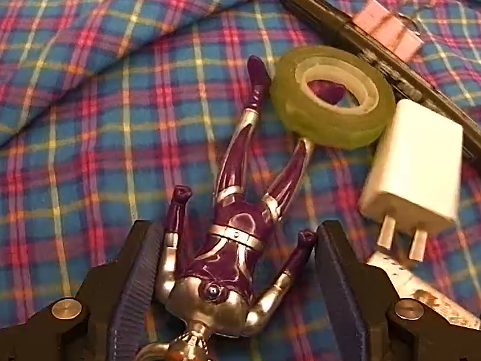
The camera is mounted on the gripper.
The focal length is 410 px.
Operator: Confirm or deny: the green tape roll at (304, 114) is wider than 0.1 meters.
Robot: No
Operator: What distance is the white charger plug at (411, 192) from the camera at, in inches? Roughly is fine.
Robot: 5
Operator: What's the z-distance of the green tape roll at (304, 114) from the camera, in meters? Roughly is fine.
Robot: 0.14
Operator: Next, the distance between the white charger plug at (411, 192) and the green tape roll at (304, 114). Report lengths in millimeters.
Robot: 44
